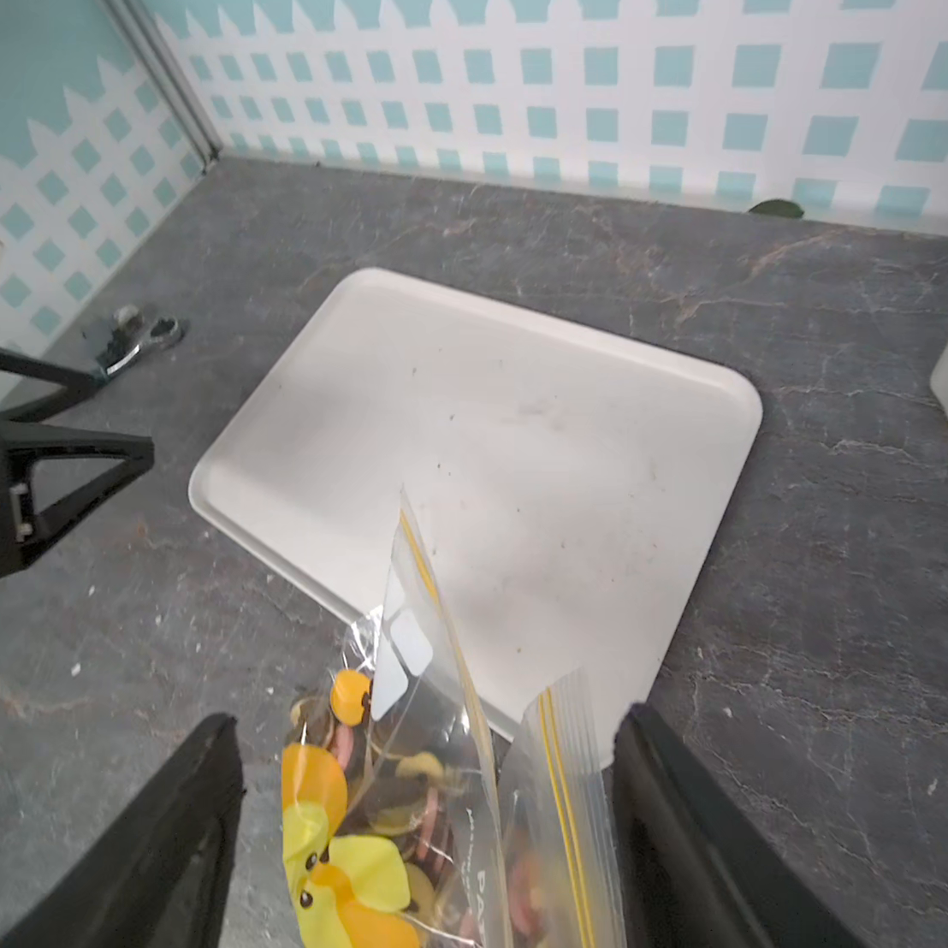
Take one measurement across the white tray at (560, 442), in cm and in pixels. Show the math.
True size ≈ 38.6 cm
Edge pixels: (250, 397), (693, 584)
Apparent size = √((693 − 250)² + (584 − 397)²) = 481 px
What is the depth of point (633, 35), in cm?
48.2
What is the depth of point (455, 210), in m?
0.601
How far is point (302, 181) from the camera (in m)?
0.720
